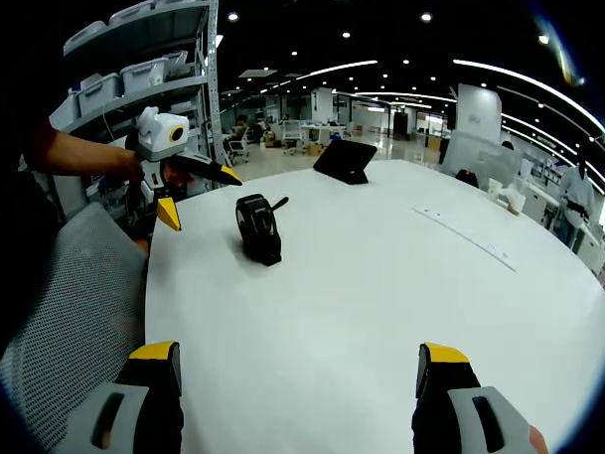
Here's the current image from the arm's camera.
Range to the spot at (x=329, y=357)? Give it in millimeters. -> 177
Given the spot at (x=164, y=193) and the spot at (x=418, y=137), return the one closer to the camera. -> spot at (x=164, y=193)
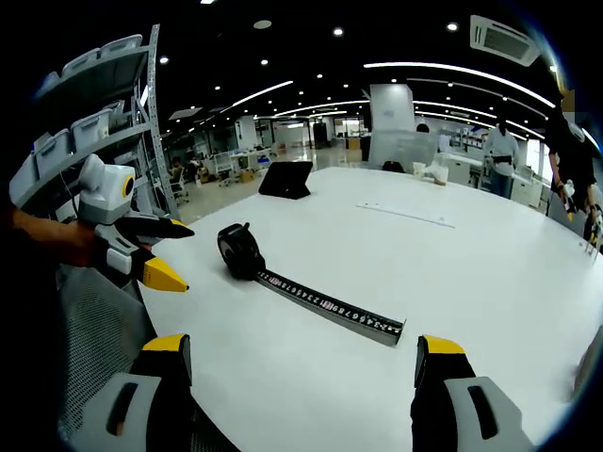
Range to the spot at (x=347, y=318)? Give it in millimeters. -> 229
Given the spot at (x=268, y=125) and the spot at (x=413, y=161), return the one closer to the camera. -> spot at (x=413, y=161)
